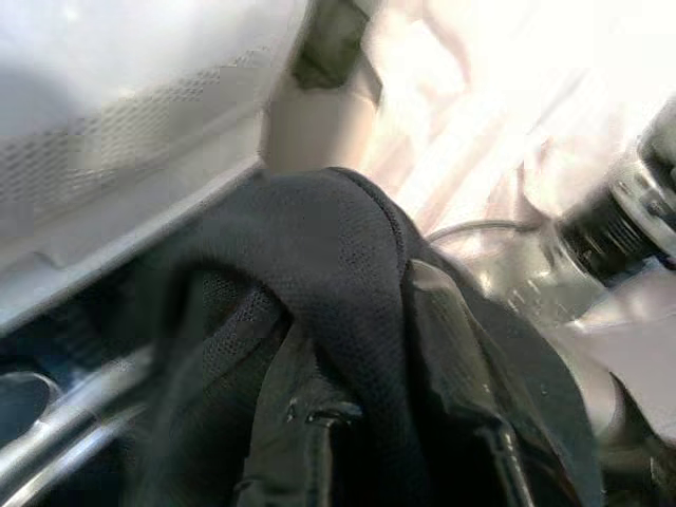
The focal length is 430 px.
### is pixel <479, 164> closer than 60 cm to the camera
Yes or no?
yes

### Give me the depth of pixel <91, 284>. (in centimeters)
Depth: 32 cm.

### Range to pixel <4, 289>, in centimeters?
About 27 cm.

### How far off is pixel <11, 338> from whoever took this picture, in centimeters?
Roughly 28 cm.

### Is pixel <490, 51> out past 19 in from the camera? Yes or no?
no

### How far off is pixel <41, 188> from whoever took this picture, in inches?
Around 9 in.

